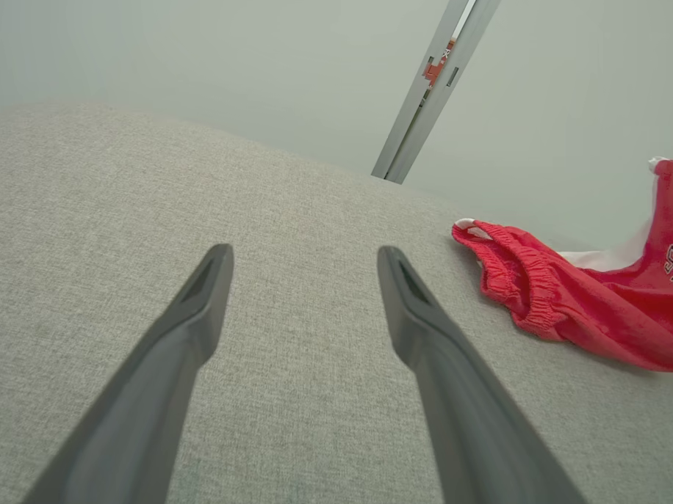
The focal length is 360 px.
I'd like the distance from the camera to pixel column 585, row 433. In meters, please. Close to 0.251 m.
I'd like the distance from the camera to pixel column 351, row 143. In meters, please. Close to 0.751 m.
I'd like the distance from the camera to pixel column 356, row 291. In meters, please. Close to 0.270 m.
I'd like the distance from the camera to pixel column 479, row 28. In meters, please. Close to 0.634 m.
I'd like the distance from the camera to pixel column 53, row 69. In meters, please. Close to 0.624 m.
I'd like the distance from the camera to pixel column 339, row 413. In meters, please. Close to 0.198 m.
